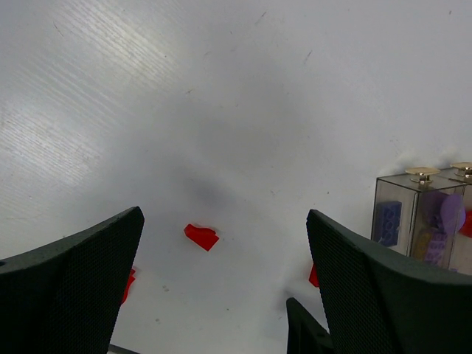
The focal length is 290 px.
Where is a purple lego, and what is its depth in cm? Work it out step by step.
Position in the image: (387, 210)
Endpoints: (375, 222), (399, 224)
Size in the image = sqrt((399 - 375)^2 + (224 - 222)^2) = 24 px
Physical size ≈ 2.9 cm
Distance = focal length * physical size / size in the image = 290 * 2.9 / 24 = 35.0 cm
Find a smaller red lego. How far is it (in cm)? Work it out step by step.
Position in the image: (203, 236)
Endpoints: (188, 225), (214, 243)
Size in the image = sqrt((214 - 188)^2 + (243 - 225)^2) = 32 px
Physical size ≈ 3.4 cm
Distance = focal length * physical size / size in the image = 290 * 3.4 / 32 = 30.8 cm
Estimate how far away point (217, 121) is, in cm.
28.8
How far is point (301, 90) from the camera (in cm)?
30.9
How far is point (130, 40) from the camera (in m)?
0.25
